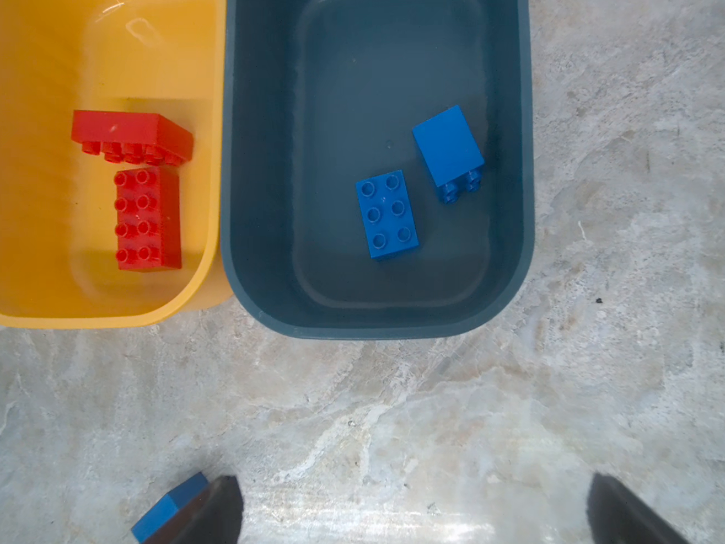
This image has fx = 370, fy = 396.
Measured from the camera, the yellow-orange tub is 11 inches away.
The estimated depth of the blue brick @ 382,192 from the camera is 9 inches.
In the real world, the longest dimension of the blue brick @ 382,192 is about 2 inches.
